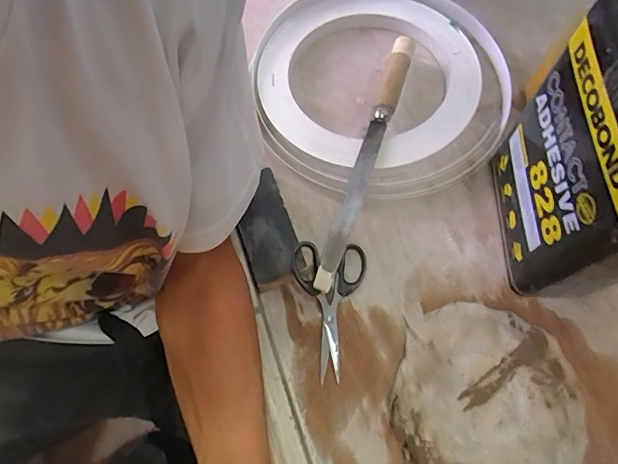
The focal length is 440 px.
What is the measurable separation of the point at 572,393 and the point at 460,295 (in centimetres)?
13.0

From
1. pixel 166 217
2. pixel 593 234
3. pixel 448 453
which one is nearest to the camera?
pixel 166 217

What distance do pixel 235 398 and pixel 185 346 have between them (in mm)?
56

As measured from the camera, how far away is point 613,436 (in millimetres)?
390

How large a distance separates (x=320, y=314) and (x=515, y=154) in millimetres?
248

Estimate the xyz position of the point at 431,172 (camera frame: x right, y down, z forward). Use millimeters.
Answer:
(140, -68, 486)

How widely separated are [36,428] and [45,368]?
56mm

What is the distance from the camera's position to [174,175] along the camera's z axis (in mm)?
248

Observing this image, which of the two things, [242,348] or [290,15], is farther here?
[290,15]

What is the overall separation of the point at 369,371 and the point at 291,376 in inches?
2.93

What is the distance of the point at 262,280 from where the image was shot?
1.421 ft

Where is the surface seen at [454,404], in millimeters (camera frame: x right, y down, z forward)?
(131, 154, 393)

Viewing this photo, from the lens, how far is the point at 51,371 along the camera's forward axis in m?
0.46

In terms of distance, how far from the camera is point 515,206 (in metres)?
0.41

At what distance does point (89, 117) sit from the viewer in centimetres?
20.2

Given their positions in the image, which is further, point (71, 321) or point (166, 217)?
point (71, 321)

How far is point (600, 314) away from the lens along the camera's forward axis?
1.387 ft

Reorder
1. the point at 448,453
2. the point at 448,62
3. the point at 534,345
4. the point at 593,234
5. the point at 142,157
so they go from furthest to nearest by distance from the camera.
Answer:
the point at 448,62 → the point at 534,345 → the point at 448,453 → the point at 593,234 → the point at 142,157

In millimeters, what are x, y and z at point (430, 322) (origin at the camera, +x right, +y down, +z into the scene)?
(119, 88, 422)

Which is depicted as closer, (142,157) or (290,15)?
(142,157)

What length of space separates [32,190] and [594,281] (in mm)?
406

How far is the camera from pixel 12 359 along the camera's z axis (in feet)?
1.46

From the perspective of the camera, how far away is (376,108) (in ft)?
1.65
